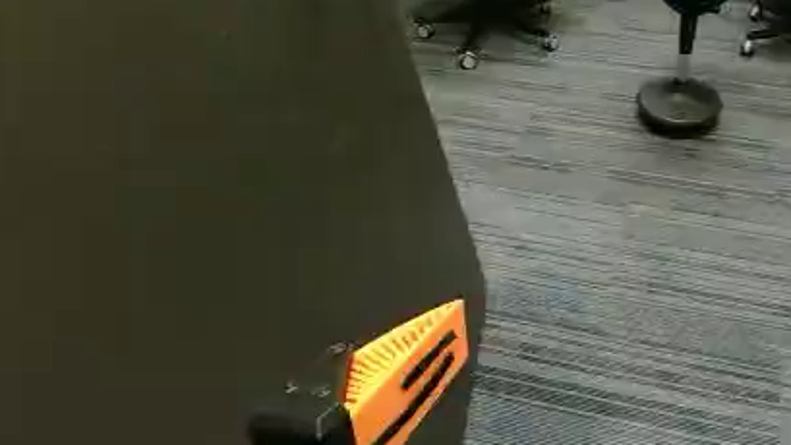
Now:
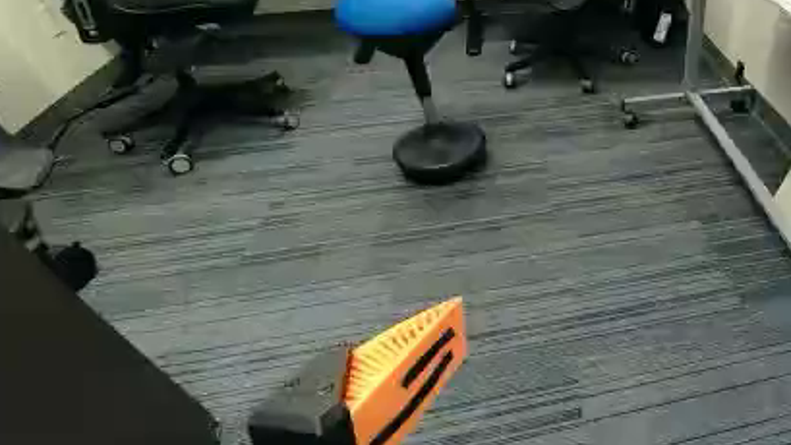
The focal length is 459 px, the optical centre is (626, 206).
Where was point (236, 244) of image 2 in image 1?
[505, 143]
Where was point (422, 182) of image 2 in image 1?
[655, 130]
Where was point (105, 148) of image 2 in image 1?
[413, 30]
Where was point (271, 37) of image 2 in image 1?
out of view
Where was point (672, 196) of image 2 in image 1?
out of view
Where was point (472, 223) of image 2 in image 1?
[697, 183]
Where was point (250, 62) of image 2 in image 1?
out of view
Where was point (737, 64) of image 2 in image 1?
out of view
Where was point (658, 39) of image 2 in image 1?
out of view
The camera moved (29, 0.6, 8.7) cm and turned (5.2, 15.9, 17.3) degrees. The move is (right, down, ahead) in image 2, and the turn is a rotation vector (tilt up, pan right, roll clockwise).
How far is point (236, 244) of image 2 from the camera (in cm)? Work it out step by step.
Match in image 1: (505, 143)
Lens distortion: small
Corrected for the turn = (505, 143) rotated by (-5.2, -15.9, -17.3) degrees = (348, 244)
Parallax in x = 348 - 236 = 112 px
Pixels from centre = 348 - 626 = -278 px
Depth = (focal length · move right - pixels from centre · move ahead) / parallax = (459 · 29 - (-278) · 8.7) / 112 = (13311 - (-2418.6)) / 112 = 15729.6 / 112 = 140.4 cm
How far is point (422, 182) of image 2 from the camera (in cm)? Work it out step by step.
Match in image 1: (655, 130)
Lens distortion: small
Corrected for the turn = (655, 130) rotated by (-5.2, -15.9, -17.3) degrees = (510, 185)
Parallax in x = 510 - 422 = 88 px
Pixels from centre = 510 - 626 = -116 px
Depth = (focal length · move right - pixels from centre · move ahead) / parallax = (459 · 29 - (-116) · 8.7) / 88 = (13311 - (-1009.2)) / 88 = 14320.2 / 88 = 162.7 cm
